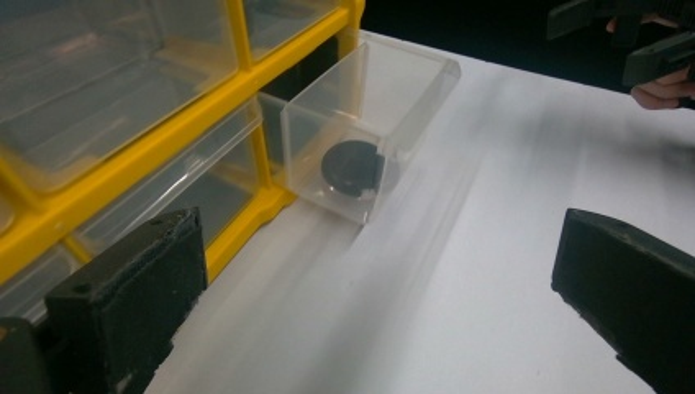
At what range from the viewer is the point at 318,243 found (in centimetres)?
27.2

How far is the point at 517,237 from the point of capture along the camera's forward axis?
284 mm

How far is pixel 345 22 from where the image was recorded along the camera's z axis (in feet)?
0.92

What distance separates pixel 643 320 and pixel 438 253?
204 millimetres

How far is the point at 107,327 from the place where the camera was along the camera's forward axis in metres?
0.06

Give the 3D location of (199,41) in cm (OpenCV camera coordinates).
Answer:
(-7.3, -7.6, 17.3)

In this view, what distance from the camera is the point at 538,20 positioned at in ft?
1.48

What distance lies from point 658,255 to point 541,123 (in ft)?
1.22

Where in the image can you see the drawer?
(369, 123)

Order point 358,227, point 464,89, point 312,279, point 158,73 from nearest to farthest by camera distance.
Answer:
1. point 158,73
2. point 312,279
3. point 358,227
4. point 464,89

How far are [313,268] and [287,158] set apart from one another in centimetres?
8.1

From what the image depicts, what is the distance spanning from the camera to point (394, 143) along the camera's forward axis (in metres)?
0.20

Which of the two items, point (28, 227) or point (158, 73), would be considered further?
point (158, 73)

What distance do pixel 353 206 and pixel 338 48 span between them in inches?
5.61

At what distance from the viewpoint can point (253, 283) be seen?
24.8 cm

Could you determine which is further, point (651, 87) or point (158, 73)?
point (651, 87)

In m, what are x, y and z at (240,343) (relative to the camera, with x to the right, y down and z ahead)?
(-0.067, 0.091, 0.220)

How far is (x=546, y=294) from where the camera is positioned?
0.822 feet
